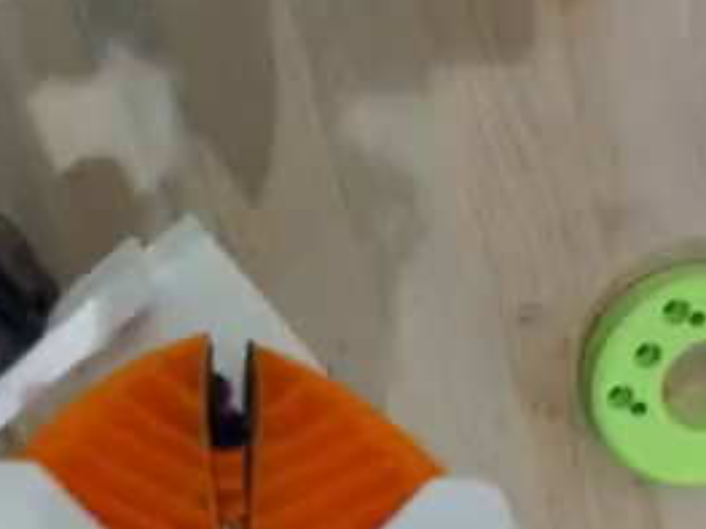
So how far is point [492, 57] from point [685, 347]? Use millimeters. Point [492, 57] and point [685, 347] are 131 millimeters apart.
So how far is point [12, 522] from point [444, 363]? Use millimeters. Point [12, 522] and point [444, 363] are 272 millimeters apart.
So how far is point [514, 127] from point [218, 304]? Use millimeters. Point [514, 127] and point [218, 304] are 198 millimeters apart.
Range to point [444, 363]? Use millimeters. Point [444, 363] lies at roughly 398 millimeters from the camera.
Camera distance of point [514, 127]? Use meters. In this image, the depth of point [514, 127] is roughly 0.379 meters.
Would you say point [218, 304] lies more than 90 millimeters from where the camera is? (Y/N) Y
